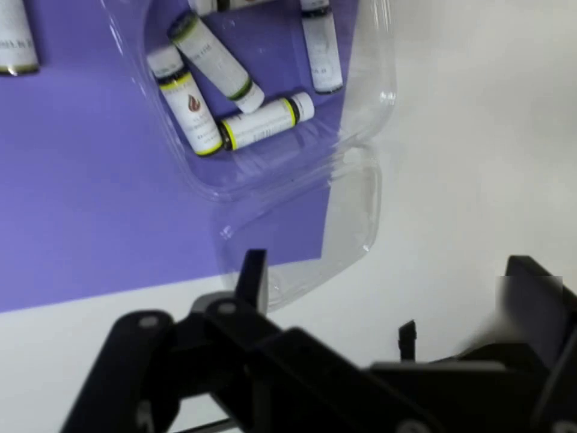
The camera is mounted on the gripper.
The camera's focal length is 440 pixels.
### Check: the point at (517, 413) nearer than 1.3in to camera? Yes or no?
no

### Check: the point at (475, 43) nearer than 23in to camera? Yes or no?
yes

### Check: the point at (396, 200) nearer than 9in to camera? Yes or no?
no

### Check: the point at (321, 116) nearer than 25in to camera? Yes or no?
yes

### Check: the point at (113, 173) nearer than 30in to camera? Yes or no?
yes

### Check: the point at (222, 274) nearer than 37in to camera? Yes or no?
yes

